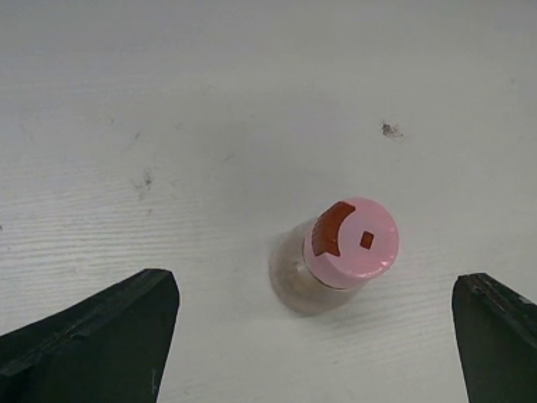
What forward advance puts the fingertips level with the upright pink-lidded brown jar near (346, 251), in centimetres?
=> Approx. 9.1 centimetres
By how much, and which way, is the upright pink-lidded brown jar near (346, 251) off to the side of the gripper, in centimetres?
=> Right 1.2 centimetres
